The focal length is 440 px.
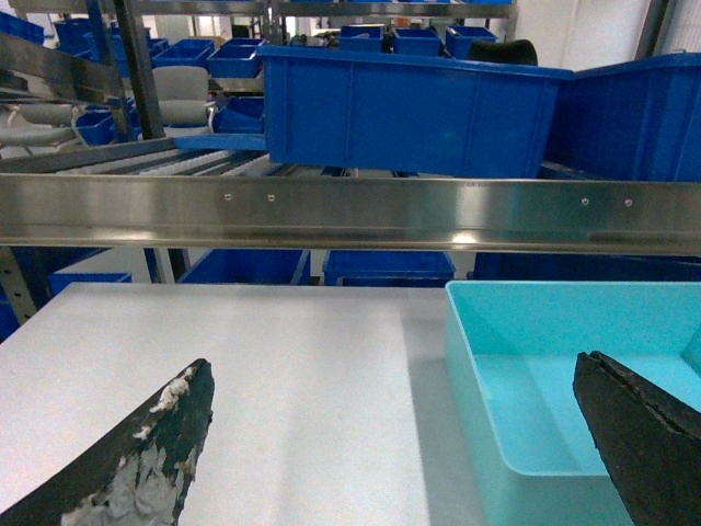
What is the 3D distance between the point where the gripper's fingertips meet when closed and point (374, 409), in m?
0.38

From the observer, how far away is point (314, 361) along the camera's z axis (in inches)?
20.64

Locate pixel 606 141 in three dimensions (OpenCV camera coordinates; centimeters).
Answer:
(37.5, -19.7, 66.3)

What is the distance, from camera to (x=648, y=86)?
0.56 meters

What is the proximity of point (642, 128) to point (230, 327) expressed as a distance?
0.60 meters

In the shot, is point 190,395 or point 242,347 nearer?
point 190,395

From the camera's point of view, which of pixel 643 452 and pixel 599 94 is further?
pixel 599 94

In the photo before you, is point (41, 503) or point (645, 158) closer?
point (41, 503)

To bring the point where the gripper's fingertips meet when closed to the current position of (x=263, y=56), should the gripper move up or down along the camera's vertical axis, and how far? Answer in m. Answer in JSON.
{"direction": "up", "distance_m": 0.325}

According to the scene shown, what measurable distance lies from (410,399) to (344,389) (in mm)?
72

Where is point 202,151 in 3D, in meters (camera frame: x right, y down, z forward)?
(-0.425, -0.327, 1.199)

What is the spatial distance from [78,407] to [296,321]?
0.26m

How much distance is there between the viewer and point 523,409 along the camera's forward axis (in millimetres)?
452

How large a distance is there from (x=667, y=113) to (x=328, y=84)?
45.4 cm

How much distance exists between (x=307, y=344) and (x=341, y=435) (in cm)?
15.0

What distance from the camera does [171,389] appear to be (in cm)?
8.5

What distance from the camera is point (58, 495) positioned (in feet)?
0.20

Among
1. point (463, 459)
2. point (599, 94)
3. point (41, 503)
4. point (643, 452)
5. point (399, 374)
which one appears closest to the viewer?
point (41, 503)

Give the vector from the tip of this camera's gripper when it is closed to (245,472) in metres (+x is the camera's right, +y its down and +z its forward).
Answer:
(-0.108, 0.156, 0.290)

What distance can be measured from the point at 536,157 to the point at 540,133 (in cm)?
3.7

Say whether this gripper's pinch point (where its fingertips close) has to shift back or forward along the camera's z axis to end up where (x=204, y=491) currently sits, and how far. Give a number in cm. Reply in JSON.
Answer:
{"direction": "forward", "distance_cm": 27.3}

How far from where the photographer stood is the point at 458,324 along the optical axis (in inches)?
16.61

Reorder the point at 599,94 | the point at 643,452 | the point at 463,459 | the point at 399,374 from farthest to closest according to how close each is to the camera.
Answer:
the point at 599,94 > the point at 399,374 > the point at 463,459 > the point at 643,452

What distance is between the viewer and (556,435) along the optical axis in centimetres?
42.4

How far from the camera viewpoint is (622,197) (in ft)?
1.84

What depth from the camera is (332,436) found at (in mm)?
426

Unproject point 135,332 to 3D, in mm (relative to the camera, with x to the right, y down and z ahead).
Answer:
(-291, 80, 575)
